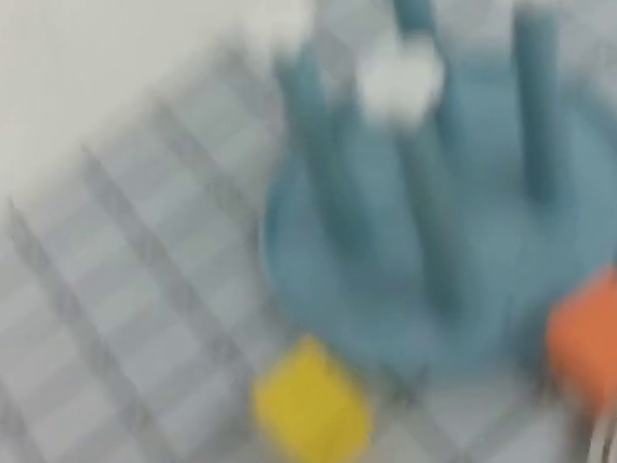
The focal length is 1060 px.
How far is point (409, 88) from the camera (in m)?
0.378
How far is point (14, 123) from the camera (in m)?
0.566
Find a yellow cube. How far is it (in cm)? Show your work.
Pixel: (310, 407)
Edges: (277, 365), (350, 461)
Apparent span = sqrt((350 - 277)**2 + (461 - 365)**2) = 121 px
Physical span ~ 5.4 cm
Distance = focal length * physical span / apparent span = 1060 * 5.4 / 121 = 47.3 cm
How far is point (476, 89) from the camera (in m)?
0.561
